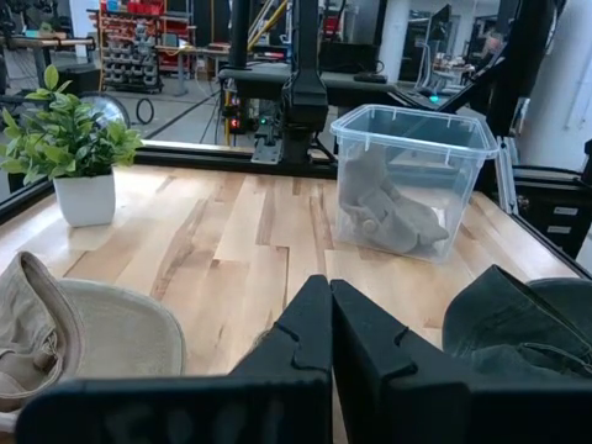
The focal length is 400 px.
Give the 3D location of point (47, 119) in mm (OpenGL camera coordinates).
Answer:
(-266, 110, -425)

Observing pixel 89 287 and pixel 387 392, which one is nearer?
pixel 387 392

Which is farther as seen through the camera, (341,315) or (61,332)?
(61,332)

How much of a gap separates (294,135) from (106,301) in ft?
1.53

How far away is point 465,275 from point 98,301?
372mm

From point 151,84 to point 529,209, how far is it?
3.62m

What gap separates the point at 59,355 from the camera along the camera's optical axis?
274 mm

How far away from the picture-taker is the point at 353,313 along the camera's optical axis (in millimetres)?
83

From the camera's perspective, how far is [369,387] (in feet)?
0.22

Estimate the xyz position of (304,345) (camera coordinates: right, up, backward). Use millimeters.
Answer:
(1, -21, -68)

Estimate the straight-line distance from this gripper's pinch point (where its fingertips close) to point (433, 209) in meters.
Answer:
0.37

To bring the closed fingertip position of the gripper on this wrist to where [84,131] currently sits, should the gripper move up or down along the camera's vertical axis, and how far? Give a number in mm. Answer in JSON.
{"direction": "up", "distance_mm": 124}

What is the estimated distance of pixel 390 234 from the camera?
47.0cm

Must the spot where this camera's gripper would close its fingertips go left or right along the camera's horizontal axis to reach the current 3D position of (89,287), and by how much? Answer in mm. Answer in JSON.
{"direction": "left", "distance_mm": 185}

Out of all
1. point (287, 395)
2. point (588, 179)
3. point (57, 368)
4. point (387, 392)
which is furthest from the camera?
point (588, 179)

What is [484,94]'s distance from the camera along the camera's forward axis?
73.2 cm

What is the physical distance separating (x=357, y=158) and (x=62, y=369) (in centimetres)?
33.2

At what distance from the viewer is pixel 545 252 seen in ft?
1.65

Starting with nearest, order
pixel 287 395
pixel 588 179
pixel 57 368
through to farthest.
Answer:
pixel 287 395 < pixel 57 368 < pixel 588 179

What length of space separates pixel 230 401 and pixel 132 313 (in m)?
0.31

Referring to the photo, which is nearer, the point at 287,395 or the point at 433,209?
the point at 287,395

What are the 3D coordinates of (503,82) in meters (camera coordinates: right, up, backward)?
(0.366, 0.247, -0.700)

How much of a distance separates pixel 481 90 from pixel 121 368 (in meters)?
0.73

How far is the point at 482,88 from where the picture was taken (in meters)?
0.72

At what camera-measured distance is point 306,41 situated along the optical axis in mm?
635

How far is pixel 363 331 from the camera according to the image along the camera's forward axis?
7.5 cm

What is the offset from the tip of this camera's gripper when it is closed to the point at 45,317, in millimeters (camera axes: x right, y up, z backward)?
(-192, -49, -176)
